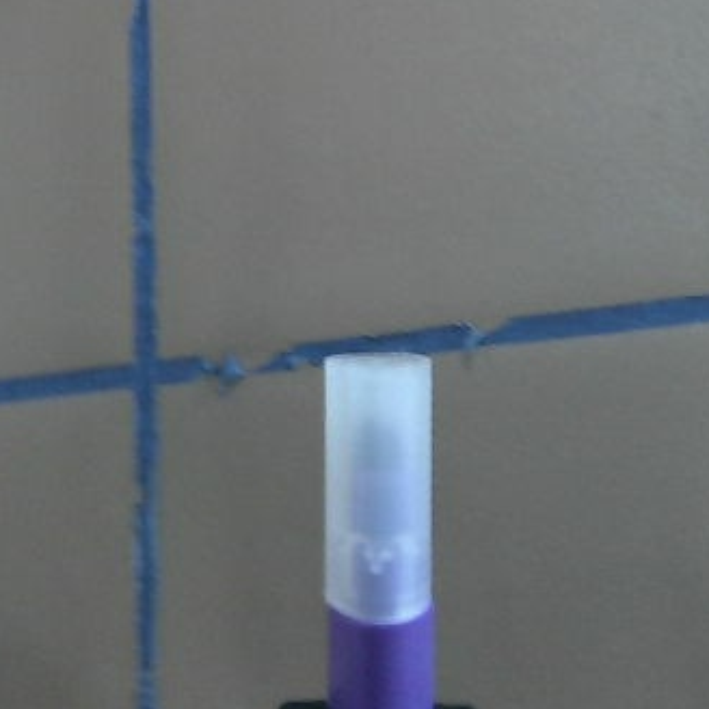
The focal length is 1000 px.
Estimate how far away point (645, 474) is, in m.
0.33
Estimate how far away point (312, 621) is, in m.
0.34
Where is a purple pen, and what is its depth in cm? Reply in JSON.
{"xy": [381, 686], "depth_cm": 14.1}
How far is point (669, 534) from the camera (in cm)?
32.0
